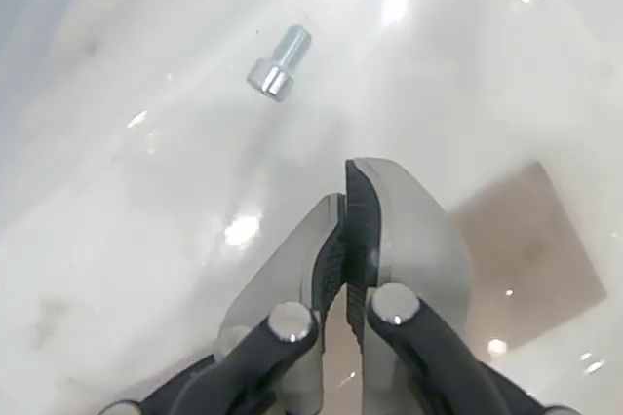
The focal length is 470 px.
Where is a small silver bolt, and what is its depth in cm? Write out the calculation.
Location: (279, 61)
Opposite edges: (262, 93), (303, 27)
Span in the image = √((303 − 262)² + (93 − 27)²) = 78 px
Actual span ≈ 2.3 cm
Distance = focal length × actual span ÷ span in the image = 470 × 2.3 ÷ 78 = 13.9 cm
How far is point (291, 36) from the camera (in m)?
0.139
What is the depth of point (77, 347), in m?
0.164
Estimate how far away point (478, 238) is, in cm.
15.8
